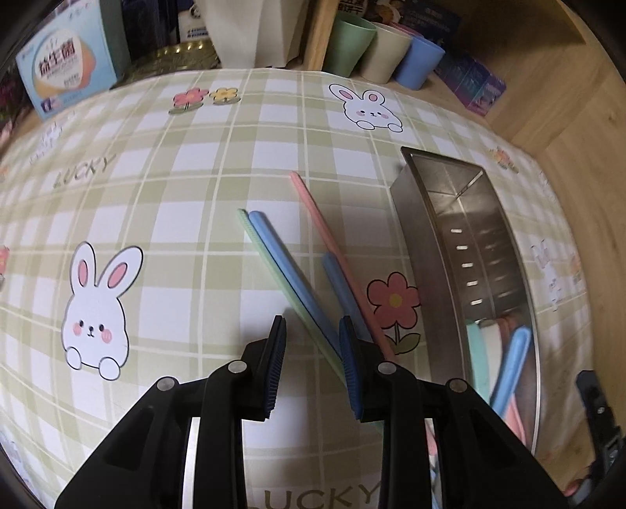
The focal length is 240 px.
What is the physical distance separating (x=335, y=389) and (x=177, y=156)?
205 mm

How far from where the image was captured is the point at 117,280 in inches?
4.73

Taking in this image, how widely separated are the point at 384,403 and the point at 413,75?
46.6 centimetres

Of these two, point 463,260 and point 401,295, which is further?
point 463,260

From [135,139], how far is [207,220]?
0.135 meters

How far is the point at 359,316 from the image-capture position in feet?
0.451

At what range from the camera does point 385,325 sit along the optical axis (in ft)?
0.465

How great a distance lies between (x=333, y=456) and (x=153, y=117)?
324 mm

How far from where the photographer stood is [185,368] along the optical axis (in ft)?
0.368

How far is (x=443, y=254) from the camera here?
0.397ft

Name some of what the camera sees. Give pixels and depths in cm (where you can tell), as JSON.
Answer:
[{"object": "steel tray", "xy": [439, 242], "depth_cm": 12.3}, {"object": "light-blue carton", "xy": [67, 69]}, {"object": "blue utensil", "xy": [512, 360]}, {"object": "blue cup", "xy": [419, 63]}]

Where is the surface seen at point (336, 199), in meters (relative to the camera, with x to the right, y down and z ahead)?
(0.018, -0.044, 0.170)

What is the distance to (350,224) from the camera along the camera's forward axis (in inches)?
6.45

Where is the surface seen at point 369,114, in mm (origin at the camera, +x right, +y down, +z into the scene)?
(64, -160, 224)

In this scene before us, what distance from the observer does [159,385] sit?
64mm

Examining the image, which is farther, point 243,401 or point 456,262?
point 456,262

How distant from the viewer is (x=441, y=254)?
12.1cm
